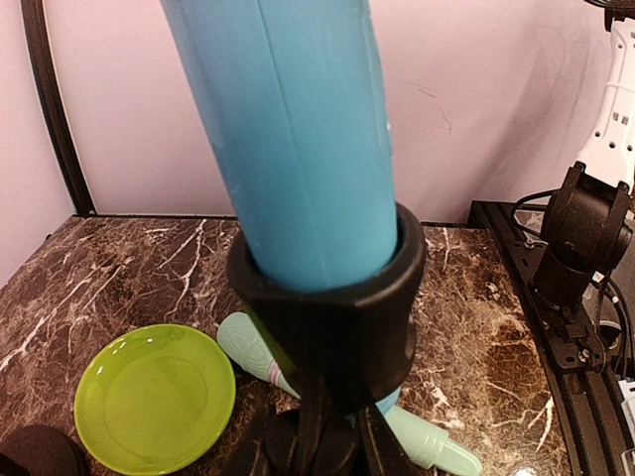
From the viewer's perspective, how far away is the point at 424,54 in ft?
1.26

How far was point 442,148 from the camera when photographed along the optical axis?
0.46 m

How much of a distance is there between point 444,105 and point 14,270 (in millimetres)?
722

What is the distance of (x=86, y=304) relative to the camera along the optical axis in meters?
0.35

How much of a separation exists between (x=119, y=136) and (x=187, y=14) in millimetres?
586

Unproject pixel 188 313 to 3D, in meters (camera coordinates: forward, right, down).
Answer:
(0.339, -0.128, 0.079)

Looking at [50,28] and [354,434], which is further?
[50,28]

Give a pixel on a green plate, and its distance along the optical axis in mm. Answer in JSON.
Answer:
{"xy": [154, 397], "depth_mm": 250}

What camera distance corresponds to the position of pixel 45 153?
1.585ft

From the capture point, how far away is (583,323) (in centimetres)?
27.0

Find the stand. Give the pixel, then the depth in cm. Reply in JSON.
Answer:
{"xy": [335, 392], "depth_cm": 7.0}

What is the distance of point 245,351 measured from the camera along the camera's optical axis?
10.31 inches

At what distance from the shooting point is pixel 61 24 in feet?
1.28

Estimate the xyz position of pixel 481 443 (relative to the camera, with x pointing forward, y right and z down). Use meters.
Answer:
(0.207, 0.134, 0.158)

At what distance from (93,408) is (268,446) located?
26.0 centimetres

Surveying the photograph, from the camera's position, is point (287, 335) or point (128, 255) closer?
point (287, 335)

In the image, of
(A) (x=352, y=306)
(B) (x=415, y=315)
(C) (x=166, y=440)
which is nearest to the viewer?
(A) (x=352, y=306)

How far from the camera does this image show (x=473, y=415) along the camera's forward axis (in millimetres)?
229

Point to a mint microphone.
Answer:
(258, 352)

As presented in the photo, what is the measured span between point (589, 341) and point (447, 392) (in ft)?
0.56

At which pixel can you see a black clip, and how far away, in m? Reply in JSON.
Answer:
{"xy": [332, 297], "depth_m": 0.056}
